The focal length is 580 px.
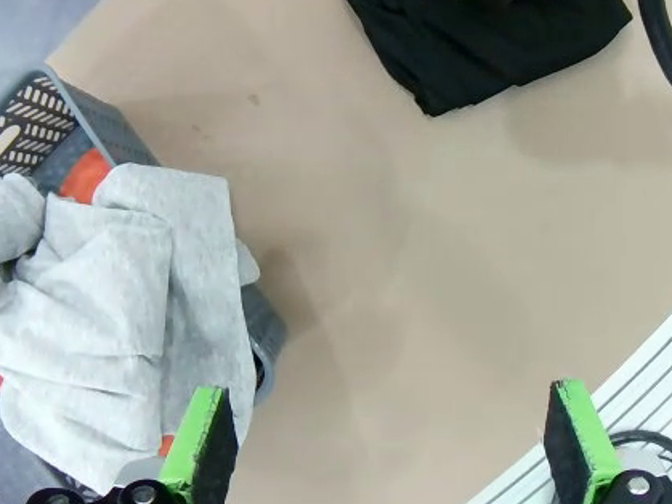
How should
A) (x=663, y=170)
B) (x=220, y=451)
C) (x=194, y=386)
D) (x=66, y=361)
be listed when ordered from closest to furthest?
(x=220, y=451) < (x=66, y=361) < (x=194, y=386) < (x=663, y=170)

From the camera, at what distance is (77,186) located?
1.498 feet

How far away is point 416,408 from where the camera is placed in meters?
0.510

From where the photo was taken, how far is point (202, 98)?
0.502 meters

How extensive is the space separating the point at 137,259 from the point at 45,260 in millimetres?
93

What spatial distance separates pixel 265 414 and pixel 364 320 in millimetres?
130

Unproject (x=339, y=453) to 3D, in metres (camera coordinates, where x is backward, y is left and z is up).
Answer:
(-0.520, -0.001, -0.188)

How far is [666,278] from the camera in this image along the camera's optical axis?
18.83 inches

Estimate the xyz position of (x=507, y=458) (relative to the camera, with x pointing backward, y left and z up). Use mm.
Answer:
(-506, -158, -196)

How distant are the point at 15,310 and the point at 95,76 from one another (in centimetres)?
25.7

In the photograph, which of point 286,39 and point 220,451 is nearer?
point 220,451

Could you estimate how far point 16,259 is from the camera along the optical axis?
1.336 ft

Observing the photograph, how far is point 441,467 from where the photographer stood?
0.513m

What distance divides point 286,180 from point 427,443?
27.1 centimetres

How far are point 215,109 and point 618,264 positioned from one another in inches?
15.34

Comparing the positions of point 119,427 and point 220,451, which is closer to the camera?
point 220,451

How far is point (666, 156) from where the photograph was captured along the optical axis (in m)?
0.469

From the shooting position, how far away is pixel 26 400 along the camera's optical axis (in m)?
0.339

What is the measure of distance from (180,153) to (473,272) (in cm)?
28.2

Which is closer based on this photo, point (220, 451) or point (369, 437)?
point (220, 451)

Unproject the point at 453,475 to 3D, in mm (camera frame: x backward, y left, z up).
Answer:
(-513, -107, -213)

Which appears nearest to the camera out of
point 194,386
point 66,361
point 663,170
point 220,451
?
point 220,451

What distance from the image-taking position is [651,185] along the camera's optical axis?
472mm
